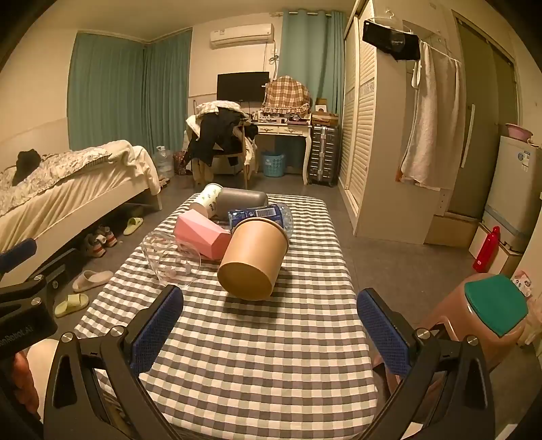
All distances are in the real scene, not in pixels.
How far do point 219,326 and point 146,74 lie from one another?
13.310 feet

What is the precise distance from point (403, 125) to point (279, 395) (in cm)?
139.5

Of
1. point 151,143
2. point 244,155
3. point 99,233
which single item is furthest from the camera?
point 151,143

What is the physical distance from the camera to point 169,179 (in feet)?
7.918

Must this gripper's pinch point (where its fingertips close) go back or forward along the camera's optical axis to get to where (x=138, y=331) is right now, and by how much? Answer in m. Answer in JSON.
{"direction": "back", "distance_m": 0.066}

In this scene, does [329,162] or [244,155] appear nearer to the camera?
[244,155]

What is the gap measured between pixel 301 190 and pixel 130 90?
3167 mm

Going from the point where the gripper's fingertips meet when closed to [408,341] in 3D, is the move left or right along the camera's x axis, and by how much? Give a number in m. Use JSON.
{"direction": "right", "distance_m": 0.052}

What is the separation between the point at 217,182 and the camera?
231.6 centimetres

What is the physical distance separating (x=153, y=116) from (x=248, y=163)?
237.9 centimetres

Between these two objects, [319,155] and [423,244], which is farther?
[319,155]

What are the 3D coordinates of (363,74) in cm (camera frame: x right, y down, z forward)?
(81.1, -134.6, 133.8)

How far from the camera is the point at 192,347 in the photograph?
19.8 cm

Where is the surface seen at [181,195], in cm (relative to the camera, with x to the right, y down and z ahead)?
(-93.0, -32.7, 202.3)

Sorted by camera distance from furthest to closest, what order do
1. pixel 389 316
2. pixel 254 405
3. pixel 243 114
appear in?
pixel 243 114
pixel 254 405
pixel 389 316

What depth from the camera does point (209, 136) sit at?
1.553m

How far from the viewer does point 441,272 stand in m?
1.033

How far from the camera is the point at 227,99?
96.67 inches

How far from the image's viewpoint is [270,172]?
103.00 inches

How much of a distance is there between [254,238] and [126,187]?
1.437m

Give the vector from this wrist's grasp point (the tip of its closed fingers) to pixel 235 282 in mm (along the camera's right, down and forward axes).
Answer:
(-45, 32, 122)

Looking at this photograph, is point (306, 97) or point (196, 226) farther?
point (306, 97)

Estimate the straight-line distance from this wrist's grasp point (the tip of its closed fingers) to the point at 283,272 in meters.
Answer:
0.196

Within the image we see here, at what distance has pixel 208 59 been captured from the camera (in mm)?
2227

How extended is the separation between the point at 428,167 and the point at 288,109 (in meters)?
1.830

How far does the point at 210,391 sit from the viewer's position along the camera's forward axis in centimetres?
15.4

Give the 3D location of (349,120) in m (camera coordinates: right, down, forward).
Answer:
(0.849, -1.164, 1.950)
